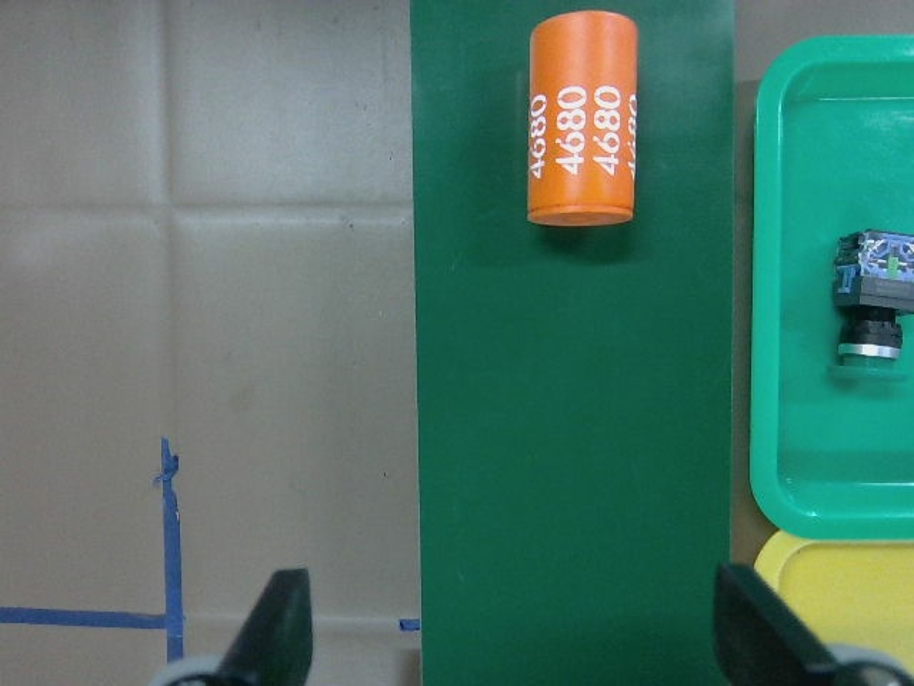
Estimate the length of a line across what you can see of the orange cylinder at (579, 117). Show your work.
True span ~ 4.6 cm
Edge pixels: (529, 117), (636, 117)
Apparent span = 636 - 529 = 107 px
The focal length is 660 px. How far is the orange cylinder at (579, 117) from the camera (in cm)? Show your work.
Distance = focal length * true span / apparent span = 660 * 4.6 / 107 = 28.4 cm
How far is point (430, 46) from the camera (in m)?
0.304
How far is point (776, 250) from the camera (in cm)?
34.7
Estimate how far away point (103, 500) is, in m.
0.402
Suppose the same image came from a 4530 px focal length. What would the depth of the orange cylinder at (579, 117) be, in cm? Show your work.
Distance = focal length * true span / apparent span = 4530 * 4.6 / 107 = 194.7 cm
